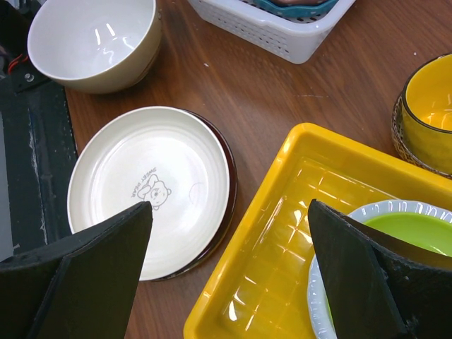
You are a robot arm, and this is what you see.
> Sorting the image centre and the yellow mug by x descending, which comes first, the object or the centre?
the object
> To bring the yellow mug to the middle of the view, should the viewport pan right or left?
right
